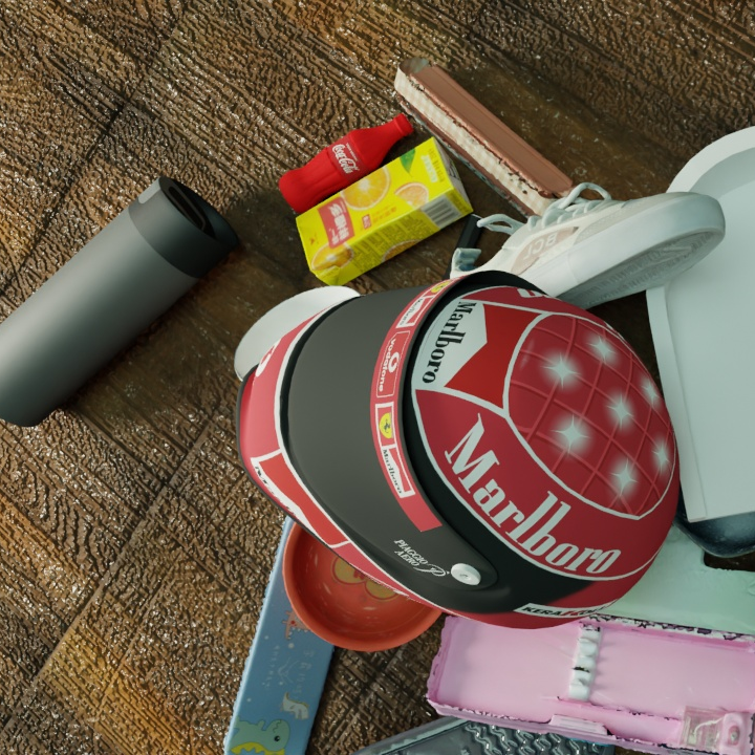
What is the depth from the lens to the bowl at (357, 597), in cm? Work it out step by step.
Edge pixels: (284, 542), (429, 628)
Real size across the line of sight ≈ 12.9 cm
Apparent size = √((429 − 284)² + (628 − 542)²) = 169 px
Focal length ≈ 960 px
Distance = focal length × real size ÷ apparent size = 960 × 12.9 ÷ 169 = 73.3 cm
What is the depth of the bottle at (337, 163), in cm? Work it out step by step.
Edge pixels: (284, 199), (408, 120)
Real size across the line of sight ≈ 12.1 cm
Apparent size = √((408 − 284)² + (199 − 120)²) = 147 px
Distance = focal length × real size ÷ apparent size = 960 × 12.1 ÷ 147 = 79.0 cm
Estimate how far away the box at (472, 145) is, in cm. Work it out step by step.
Edge pixels: (397, 70), (552, 201)
Real size across the line of sight ≈ 16.2 cm
Apparent size = √((552 − 397)² + (201 − 70)²) = 203 px
Distance = focal length × real size ÷ apparent size = 960 × 16.2 ÷ 203 = 76.6 cm
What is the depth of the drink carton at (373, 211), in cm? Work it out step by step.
Edge pixels: (305, 257), (457, 171)
Real size across the line of sight ≈ 14.0 cm
Apparent size = √((457 − 305)² + (257 − 171)²) = 175 px
Distance = focal length × real size ÷ apparent size = 960 × 14.0 ÷ 175 = 76.8 cm
